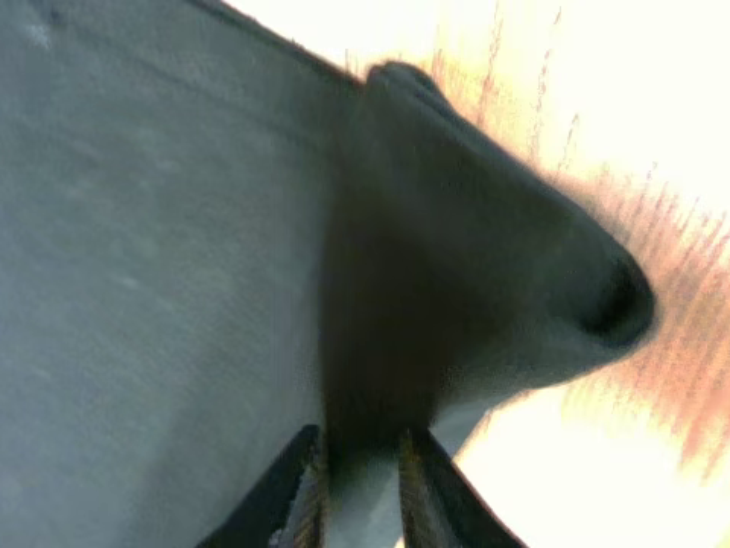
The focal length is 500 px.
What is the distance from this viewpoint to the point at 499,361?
0.449 feet

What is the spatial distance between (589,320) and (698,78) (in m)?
0.061

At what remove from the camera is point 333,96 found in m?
0.113

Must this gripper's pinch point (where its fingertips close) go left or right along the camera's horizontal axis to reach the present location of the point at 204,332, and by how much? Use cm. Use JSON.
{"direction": "left", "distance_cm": 4.9}

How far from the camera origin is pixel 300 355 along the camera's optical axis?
146 mm

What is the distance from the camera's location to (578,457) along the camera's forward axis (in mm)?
161

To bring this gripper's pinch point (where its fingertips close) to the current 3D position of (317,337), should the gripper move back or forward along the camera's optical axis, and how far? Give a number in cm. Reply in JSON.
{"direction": "forward", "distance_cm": 4.7}

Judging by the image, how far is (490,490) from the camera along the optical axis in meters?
0.175

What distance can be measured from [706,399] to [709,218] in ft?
0.194

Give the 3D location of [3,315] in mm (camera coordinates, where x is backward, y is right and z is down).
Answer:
(-163, -121, 14)

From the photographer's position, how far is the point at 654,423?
0.150 m

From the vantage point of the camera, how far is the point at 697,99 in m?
0.105

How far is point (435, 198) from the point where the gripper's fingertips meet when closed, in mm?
61

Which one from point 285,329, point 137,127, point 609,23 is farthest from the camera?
point 285,329

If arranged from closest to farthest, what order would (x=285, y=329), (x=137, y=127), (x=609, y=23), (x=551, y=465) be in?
(x=609, y=23) < (x=137, y=127) < (x=285, y=329) < (x=551, y=465)

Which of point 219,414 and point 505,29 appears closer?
point 505,29

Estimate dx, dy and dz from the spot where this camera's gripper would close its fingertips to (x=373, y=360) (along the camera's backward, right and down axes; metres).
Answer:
(-0.046, 0.003, -0.010)

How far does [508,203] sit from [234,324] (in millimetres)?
85

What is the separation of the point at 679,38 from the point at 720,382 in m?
0.096

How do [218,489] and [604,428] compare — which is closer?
[604,428]

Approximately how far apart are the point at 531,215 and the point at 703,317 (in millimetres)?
57

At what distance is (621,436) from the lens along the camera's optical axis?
15.5cm

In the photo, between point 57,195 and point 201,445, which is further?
point 201,445

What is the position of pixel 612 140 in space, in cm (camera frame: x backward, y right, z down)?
(-11.2, 5.6, -3.0)

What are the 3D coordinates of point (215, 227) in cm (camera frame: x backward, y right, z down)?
(-13.3, -4.1, -1.3)

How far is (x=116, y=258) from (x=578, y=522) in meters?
0.181

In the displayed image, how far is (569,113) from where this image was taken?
4.32 inches
